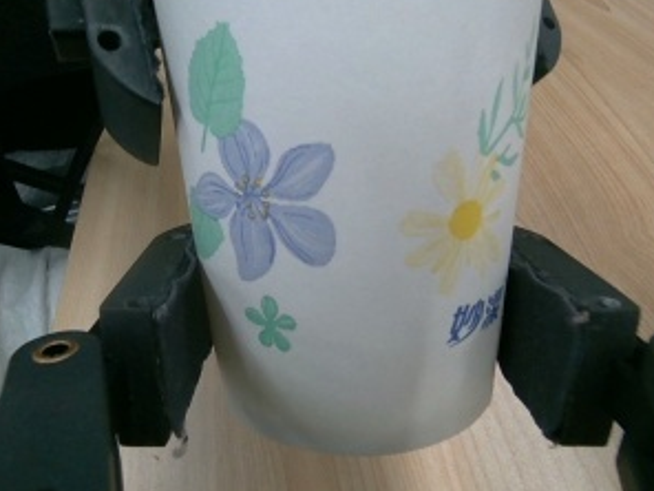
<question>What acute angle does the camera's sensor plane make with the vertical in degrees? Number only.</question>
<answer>50</answer>
